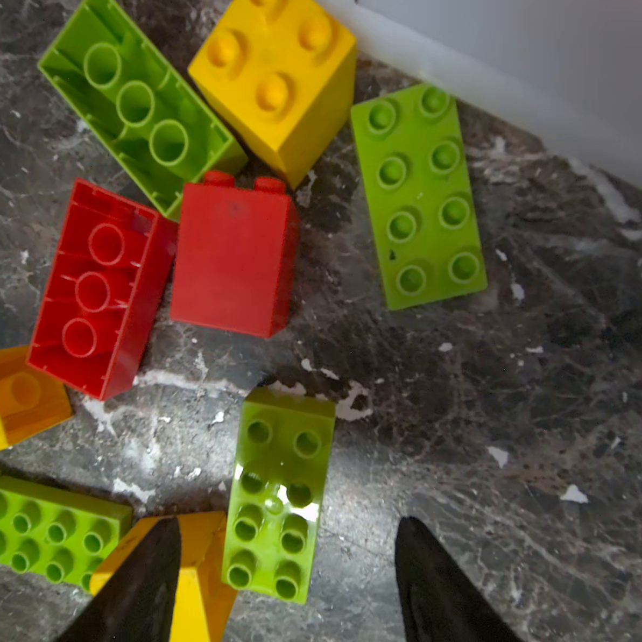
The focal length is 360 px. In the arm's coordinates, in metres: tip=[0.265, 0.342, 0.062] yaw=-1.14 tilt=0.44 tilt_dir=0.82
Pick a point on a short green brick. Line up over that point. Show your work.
Short green brick: pixel (277, 443)
Where the gripper would land: (295, 487)
Error right in the image ~ -0.006 m
Error up in the image ~ 0.014 m
Image right, in the arm's axes = (cos(yaw), sin(yaw)) = (cos(-1.14), sin(-1.14)) = (0.418, -0.909)
Image up, in the arm's axes = (-sin(yaw), cos(yaw)) = (0.909, 0.418)
Move = error right * image right + error up * image up = -0.006 * (0.418, -0.909) + 0.014 * (0.909, 0.418) = (0.010, 0.011) m
Goal = tip + move = (0.265, 0.342) + (0.010, 0.011) = (0.275, 0.353) m
Length of the move = sqrt(0.010**2 + 0.011**2) = 0.015 m
Lined up before the move (within 0.02 m)? 0.015 < 0.02, so yes
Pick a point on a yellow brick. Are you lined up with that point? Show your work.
Yellow brick: pixel (200, 561)
Where the gripper would land: (295, 487)
Error right in the image ~ -0.032 m
Error up in the image ~ -0.024 m
Image right, in the arm's axes = (cos(yaw), sin(yaw)) = (cos(-1.14), sin(-1.14)) = (0.418, -0.909)
Image up, in the arm's axes = (-sin(yaw), cos(yaw)) = (0.909, 0.418)
Move = error right * image right + error up * image up = -0.032 * (0.418, -0.909) + (-0.024) * (0.909, 0.418) = (-0.035, 0.019) m
Goal = tip + move = (0.265, 0.342) + (-0.035, 0.019) = (0.230, 0.361) m
Length of the move = sqrt((-0.035)**2 + 0.019**2) = 0.040 m
Lined up (within 0.02 m)? 0.040 >= 0.02, so no
